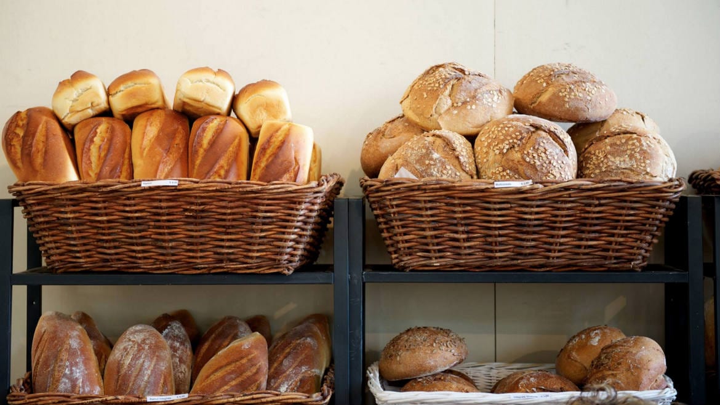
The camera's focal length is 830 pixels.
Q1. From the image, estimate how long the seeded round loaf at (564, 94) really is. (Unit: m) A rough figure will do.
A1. 0.20m

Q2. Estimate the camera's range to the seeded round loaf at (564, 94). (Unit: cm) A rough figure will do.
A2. 159cm

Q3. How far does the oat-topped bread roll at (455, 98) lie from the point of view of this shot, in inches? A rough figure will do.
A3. 63in

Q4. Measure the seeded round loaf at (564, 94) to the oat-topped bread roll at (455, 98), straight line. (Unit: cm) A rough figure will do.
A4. 21cm

